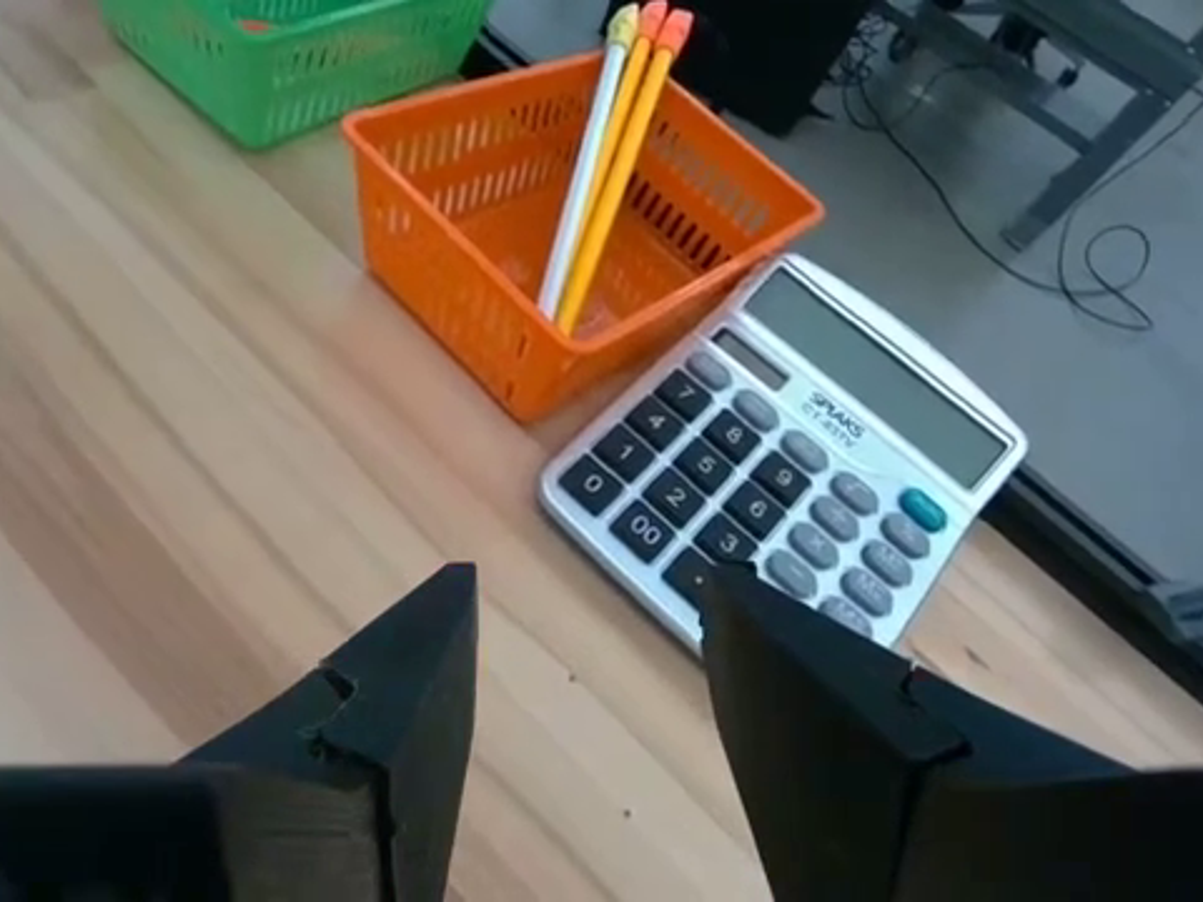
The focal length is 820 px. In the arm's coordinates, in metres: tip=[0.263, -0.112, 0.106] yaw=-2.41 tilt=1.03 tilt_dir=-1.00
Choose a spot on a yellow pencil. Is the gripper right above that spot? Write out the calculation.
Yellow pencil: at (587, 261)
Going straight down, the gripper lands at: (438, 813)
Error right in the image ≈ 0.035 m
Error up in the image ≈ 0.183 m
Image right, in the arm's axes = (cos(yaw), sin(yaw)) = (cos(-2.41), sin(-2.41)) = (-0.744, -0.668)
Image up, in the arm's axes = (-sin(yaw), cos(yaw)) = (0.668, -0.744)
Move = error right × image right + error up × image up = 0.035 × (-0.744, -0.668) + 0.183 × (0.668, -0.744) = (0.096, -0.160) m
Target = tip + move = (0.263, -0.112) + (0.096, -0.160) = (0.359, -0.272) m
Length of the move = √(0.096² + (-0.160)²) = 0.187 m
Lined up (within 0.02 m)? 0.187 ≥ 0.02, so no
